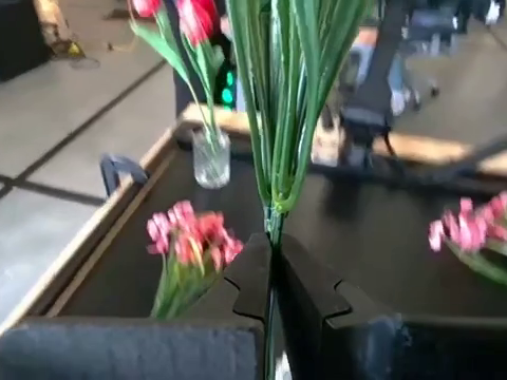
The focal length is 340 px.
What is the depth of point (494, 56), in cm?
372.8
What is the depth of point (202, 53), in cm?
41.0
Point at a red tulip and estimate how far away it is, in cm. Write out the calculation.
Position in the image: (192, 20)
Endpoints: (180, 23), (216, 23)
Apparent size = 216 - 180 = 36 px
Actual size ≈ 4.0 cm
Distance = focal length · actual size / apparent size = 340 · 4.0 / 36 = 37.8 cm
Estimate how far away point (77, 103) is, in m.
2.76
